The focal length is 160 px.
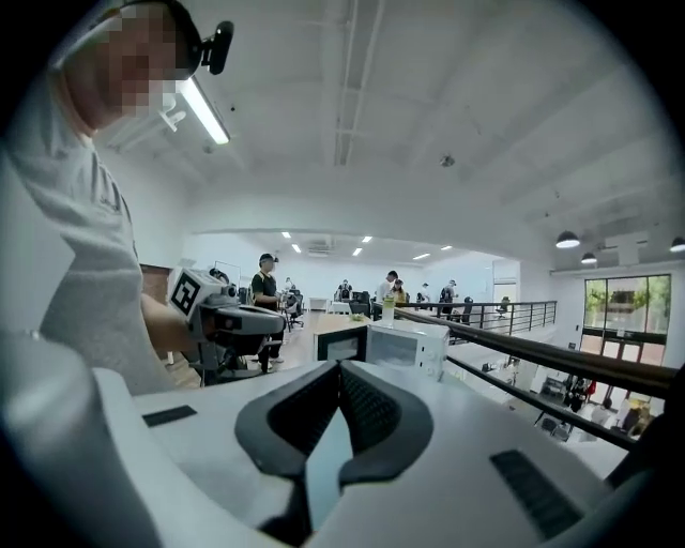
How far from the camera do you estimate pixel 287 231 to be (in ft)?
8.199

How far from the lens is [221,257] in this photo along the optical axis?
3.289 meters

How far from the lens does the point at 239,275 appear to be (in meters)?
4.053

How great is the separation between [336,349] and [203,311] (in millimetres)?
666

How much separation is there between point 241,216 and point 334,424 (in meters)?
2.951

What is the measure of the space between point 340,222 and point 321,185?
0.723 m

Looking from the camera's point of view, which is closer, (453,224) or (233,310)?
(233,310)

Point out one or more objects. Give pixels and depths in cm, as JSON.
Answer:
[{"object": "microwave", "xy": [396, 346], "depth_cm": 81.8}]

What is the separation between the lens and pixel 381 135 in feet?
6.405

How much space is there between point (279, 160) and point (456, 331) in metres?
3.406

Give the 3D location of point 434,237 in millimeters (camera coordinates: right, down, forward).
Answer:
(1677, -764, 2704)

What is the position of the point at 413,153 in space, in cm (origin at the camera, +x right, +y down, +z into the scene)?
(123.2, -218.6, 227.8)

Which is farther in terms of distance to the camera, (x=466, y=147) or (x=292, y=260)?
(x=292, y=260)

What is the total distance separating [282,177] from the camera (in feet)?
7.879

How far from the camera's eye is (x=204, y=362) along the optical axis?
204 mm

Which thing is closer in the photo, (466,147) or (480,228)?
(466,147)

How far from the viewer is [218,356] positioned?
21.4cm

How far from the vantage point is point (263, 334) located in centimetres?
24.5
